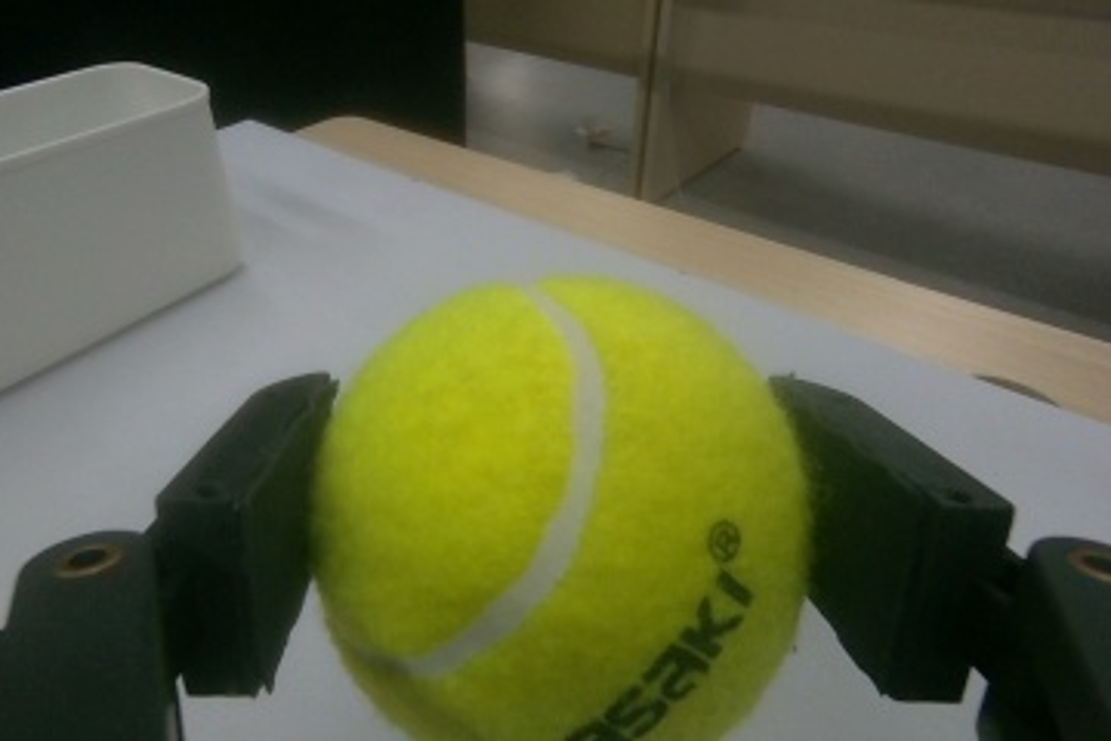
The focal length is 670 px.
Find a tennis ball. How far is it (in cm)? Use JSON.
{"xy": [563, 520], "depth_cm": 5.9}
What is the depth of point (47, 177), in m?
0.275
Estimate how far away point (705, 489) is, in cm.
6.2
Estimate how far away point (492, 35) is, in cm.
189.0
